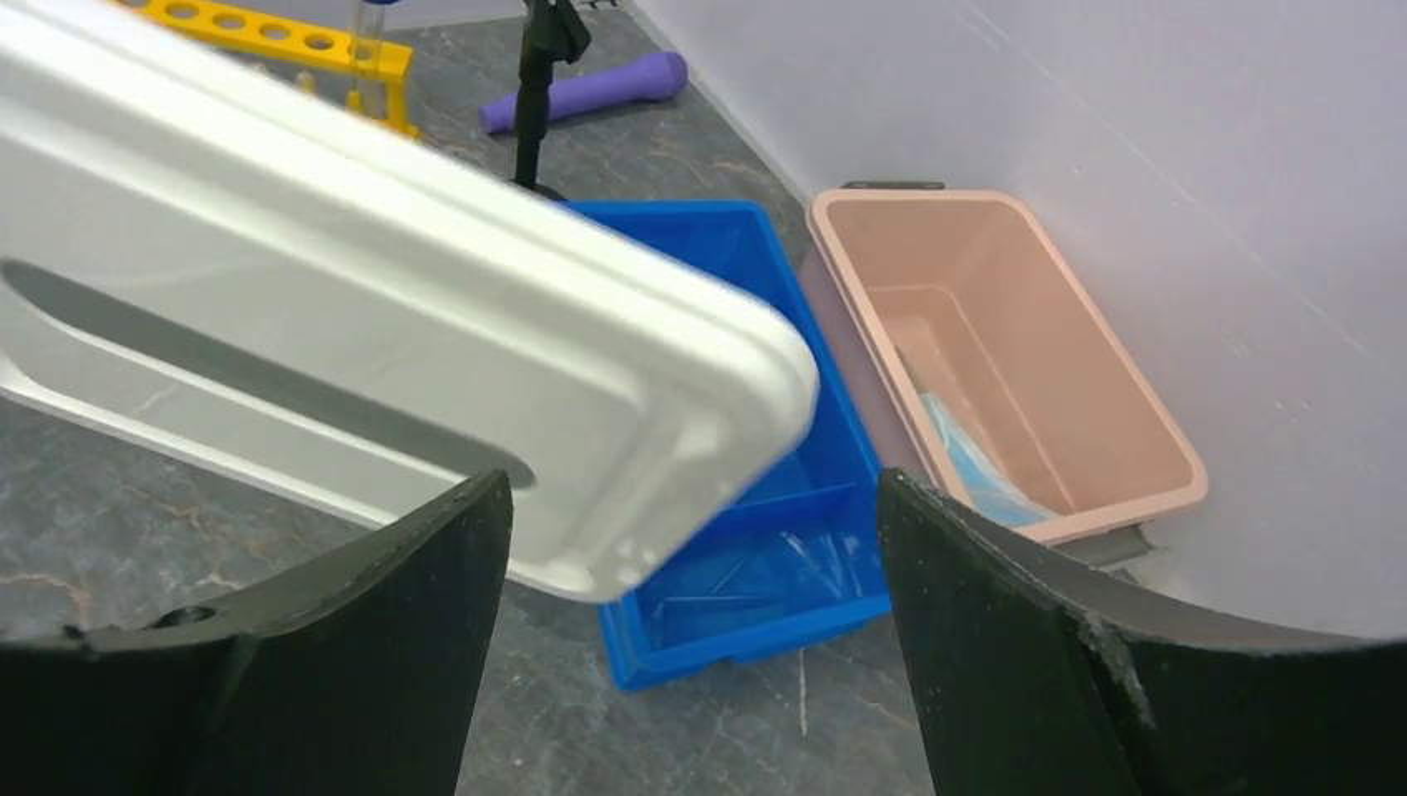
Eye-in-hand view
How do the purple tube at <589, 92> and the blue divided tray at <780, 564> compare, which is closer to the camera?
the blue divided tray
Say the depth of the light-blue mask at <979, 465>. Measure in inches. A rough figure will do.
23 inches
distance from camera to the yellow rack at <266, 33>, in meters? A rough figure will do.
0.55 meters
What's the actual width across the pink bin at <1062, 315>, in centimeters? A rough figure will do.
29 centimeters
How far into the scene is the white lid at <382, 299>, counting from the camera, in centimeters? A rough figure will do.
18 centimeters
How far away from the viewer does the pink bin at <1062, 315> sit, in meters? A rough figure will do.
0.57 meters
